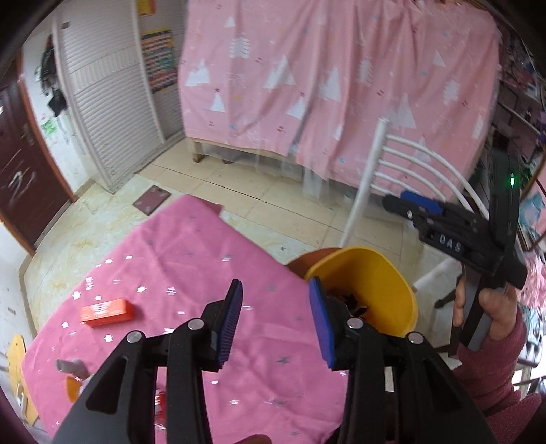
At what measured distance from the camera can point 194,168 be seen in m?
1.66

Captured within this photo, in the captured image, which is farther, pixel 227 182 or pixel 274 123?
pixel 227 182

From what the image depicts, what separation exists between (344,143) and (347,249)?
0.89 metres

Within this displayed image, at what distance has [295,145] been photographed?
1210mm

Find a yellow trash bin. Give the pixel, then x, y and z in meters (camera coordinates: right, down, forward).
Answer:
[382,273], at (0.241, 0.090, 0.417)

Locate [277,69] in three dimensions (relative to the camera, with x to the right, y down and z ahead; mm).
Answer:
(17, -966, 964)

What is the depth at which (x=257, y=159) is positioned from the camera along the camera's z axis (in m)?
1.38

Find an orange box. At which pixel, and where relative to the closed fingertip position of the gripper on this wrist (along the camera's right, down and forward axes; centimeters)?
(106, 310), offset (-22.2, 6.7, 6.7)

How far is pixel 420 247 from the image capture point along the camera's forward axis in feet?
3.83

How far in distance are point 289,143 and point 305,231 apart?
21.84 inches

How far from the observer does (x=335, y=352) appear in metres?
0.07

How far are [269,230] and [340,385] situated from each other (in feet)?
3.64

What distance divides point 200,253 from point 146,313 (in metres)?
0.12

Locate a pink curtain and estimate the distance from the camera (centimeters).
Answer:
(341, 79), 85.5 centimeters

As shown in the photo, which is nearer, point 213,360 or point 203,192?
point 213,360

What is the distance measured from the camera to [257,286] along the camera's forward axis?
0.833 ft

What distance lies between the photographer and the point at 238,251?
28.6 centimetres

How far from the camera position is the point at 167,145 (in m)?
1.88

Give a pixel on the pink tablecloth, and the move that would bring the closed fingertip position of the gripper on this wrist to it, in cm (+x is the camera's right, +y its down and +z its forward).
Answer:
[177, 260], offset (-13.7, 0.4, 14.4)

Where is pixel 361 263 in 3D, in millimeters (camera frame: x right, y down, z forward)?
(198, 70, 448)
